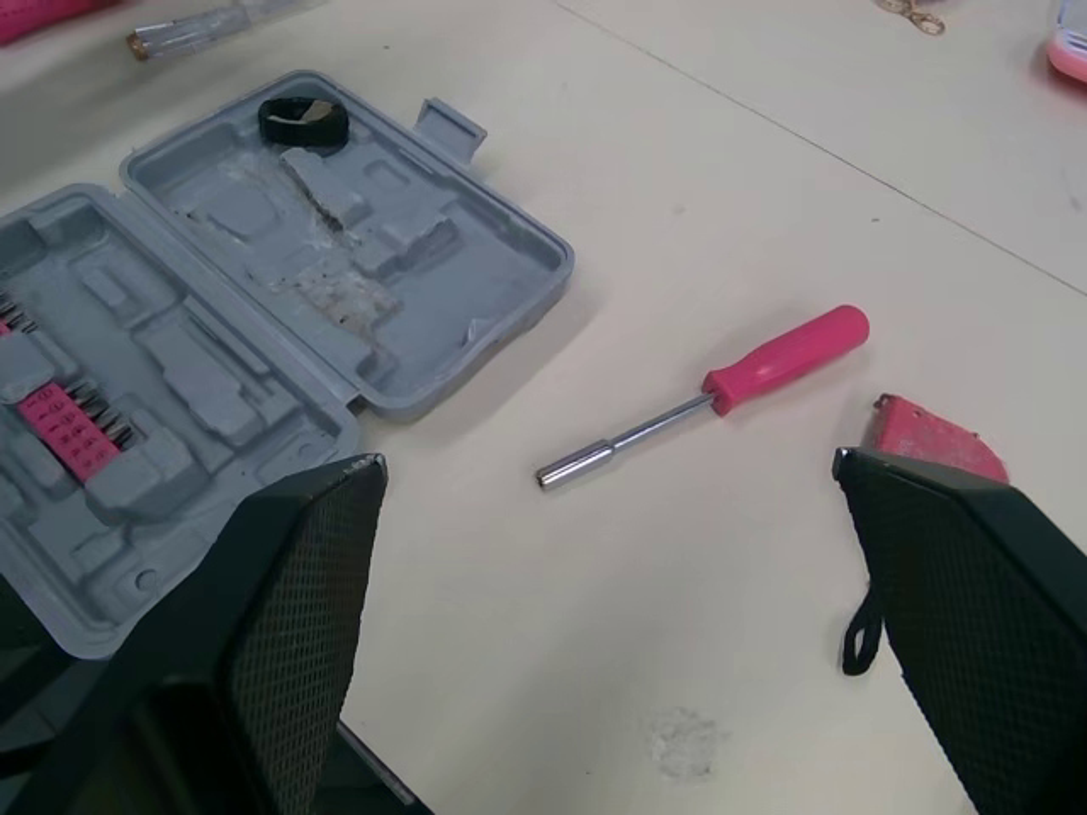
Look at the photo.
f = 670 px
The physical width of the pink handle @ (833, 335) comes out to 0.021 meters.
